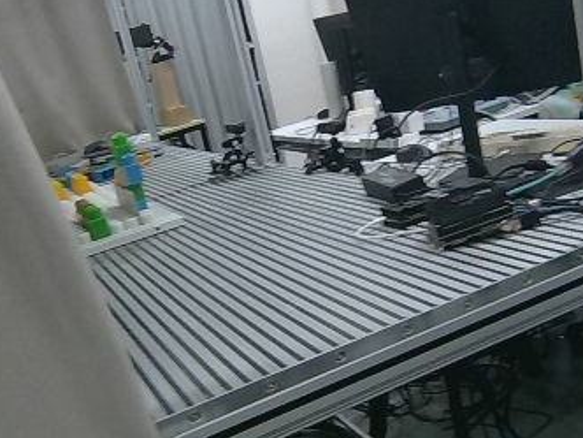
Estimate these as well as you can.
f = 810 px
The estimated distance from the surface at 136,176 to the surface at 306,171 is 37.4 cm.
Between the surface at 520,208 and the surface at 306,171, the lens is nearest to the surface at 520,208.
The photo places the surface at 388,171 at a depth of 143.5 cm.
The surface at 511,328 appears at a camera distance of 92.3 cm.
